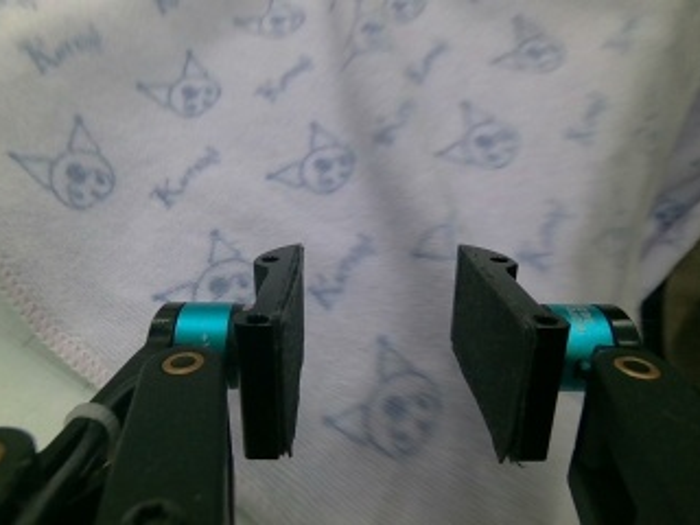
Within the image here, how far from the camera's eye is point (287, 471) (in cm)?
10.5

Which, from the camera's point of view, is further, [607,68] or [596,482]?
[607,68]

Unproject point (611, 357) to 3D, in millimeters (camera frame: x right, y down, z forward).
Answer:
(40, 14, 73)

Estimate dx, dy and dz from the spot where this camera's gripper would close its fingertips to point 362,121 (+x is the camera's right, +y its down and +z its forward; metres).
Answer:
(-0.001, -0.063, 0.072)

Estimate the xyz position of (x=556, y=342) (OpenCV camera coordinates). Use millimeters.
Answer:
(32, 12, 73)

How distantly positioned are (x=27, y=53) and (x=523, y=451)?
0.661 feet

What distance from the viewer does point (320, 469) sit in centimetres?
12.1

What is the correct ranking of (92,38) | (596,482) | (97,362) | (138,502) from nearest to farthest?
(138,502)
(596,482)
(97,362)
(92,38)

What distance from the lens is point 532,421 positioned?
0.077 metres

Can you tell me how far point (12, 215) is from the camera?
0.475ft

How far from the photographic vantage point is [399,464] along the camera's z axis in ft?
0.385

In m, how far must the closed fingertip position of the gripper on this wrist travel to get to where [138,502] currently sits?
0.074

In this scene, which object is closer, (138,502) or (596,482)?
(138,502)

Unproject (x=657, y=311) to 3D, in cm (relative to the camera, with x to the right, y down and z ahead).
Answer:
(16.0, 2.6, 25.0)

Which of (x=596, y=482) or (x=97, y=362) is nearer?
(x=596, y=482)

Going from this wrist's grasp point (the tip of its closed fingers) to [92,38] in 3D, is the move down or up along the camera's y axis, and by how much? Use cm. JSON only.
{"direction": "up", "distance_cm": 9.3}

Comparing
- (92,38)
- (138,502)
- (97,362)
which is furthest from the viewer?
(92,38)

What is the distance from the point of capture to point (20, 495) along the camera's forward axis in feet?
0.164

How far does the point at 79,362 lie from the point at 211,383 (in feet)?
0.271

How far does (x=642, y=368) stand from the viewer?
0.234 ft

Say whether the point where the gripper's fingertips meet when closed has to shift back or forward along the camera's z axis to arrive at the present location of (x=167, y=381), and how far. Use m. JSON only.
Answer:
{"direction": "back", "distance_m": 0.049}

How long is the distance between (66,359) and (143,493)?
3.86 inches

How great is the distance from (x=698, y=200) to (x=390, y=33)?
206mm

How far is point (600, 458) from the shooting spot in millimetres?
69

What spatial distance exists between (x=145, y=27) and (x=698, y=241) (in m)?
0.290

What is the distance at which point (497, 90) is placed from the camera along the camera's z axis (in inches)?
7.43

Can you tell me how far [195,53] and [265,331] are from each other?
0.160m
